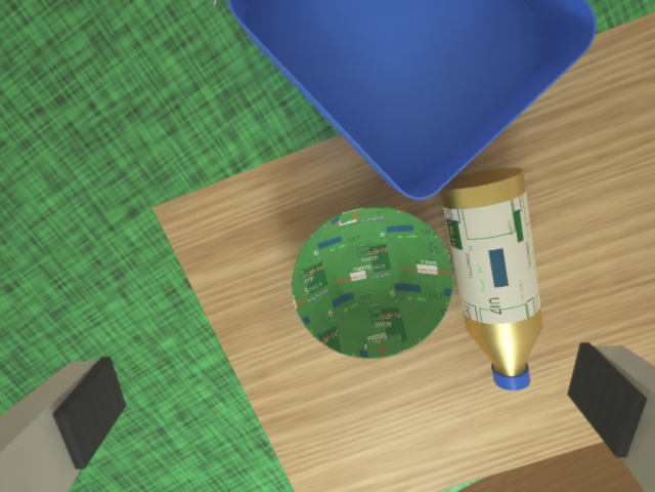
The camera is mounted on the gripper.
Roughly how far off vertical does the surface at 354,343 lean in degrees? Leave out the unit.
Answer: 44
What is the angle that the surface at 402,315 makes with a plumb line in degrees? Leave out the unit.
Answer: 47
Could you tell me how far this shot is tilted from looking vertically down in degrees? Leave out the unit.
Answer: 15
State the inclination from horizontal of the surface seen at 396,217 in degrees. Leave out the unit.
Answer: 47
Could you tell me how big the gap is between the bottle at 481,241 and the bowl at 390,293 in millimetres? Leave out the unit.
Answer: 5
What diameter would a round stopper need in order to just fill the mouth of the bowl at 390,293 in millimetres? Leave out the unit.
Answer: 127
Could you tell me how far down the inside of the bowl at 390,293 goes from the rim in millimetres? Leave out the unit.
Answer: 34
